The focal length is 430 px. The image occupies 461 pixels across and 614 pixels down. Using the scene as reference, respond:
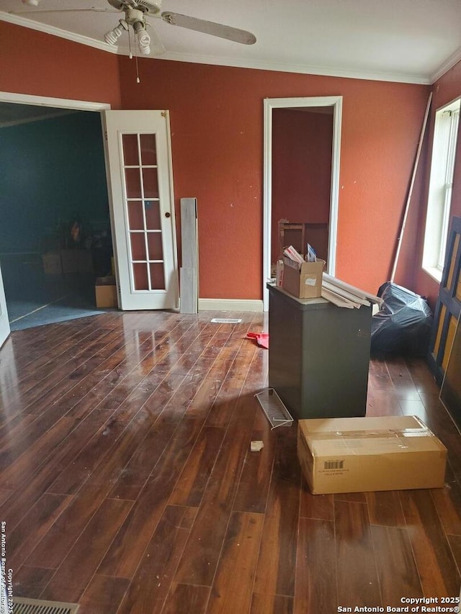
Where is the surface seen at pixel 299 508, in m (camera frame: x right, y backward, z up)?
(0.29, -1.81, -0.85)

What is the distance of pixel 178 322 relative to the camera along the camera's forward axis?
448 centimetres

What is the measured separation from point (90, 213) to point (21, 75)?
123 inches

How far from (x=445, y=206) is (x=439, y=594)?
11.3 feet

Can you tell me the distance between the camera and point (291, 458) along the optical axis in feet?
7.06

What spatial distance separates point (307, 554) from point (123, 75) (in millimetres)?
4720

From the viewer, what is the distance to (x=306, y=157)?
5.94 meters

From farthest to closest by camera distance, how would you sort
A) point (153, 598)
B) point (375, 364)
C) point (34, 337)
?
point (34, 337)
point (375, 364)
point (153, 598)

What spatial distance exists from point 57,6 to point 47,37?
2.00ft

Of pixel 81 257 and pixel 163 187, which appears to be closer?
pixel 163 187

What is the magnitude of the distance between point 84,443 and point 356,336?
1.58m

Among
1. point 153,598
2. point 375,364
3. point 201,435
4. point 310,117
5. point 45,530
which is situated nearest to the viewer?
point 153,598

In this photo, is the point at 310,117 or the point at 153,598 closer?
the point at 153,598

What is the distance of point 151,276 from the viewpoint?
16.2ft

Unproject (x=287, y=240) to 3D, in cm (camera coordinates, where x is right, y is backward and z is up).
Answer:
(84, -626, 98)

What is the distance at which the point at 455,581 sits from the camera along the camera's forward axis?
1459 mm

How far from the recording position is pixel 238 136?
4.51m

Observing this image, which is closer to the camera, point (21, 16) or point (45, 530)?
point (45, 530)

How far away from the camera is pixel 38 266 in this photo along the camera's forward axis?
261 inches

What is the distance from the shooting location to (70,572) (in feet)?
5.05

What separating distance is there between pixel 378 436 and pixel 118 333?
2835 mm

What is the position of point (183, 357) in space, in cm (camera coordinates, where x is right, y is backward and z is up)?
(-39, -352, -41)

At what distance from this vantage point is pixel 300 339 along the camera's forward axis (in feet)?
7.53
